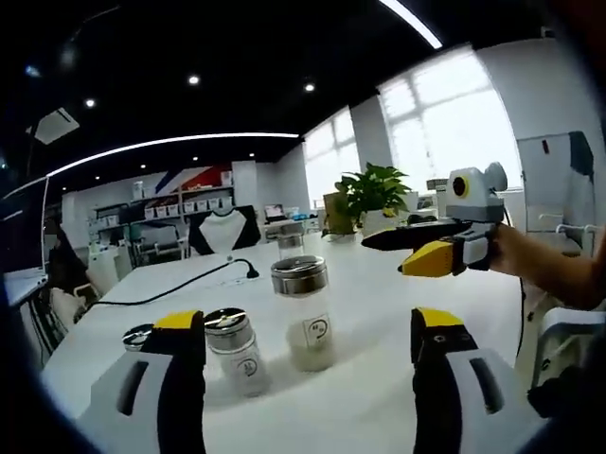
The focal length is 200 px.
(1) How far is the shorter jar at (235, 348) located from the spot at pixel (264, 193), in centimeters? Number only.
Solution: 541.0
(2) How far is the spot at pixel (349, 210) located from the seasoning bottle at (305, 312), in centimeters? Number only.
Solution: 85.2
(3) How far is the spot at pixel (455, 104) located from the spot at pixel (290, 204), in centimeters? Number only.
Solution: 441.8
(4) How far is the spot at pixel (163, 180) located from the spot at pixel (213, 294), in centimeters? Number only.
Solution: 542.1
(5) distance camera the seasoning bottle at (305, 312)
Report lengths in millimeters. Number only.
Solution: 171
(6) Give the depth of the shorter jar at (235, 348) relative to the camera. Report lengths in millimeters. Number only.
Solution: 134
